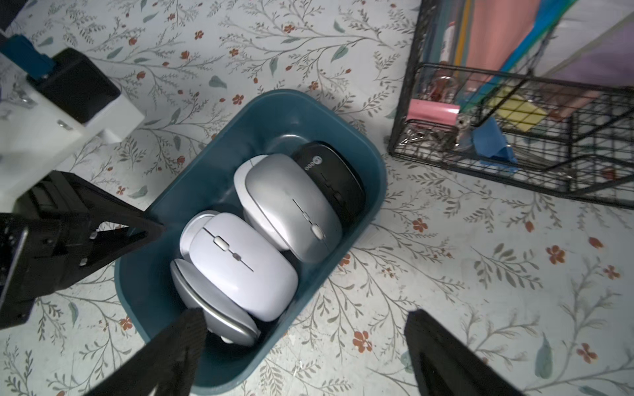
how far to strafe and how far to raise or lower to aim at the black mouse at (324, 164)

right: 1.5 centimetres, up: 1.3 centimetres

Is the pointing axis of your fingers within 4.1 centimetres of the white mouse at (232, 253)?

no

how far do the fingers have to go forward to get to the black mouse at (324, 164)

about 15.0 centimetres

